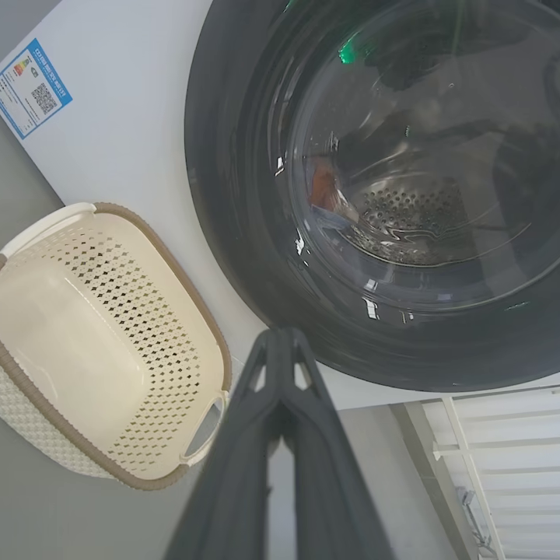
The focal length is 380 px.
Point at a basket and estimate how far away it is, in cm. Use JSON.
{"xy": [82, 335], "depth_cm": 46.3}
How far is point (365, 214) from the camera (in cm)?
42.3
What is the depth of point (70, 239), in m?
0.445
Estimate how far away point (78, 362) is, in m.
0.448
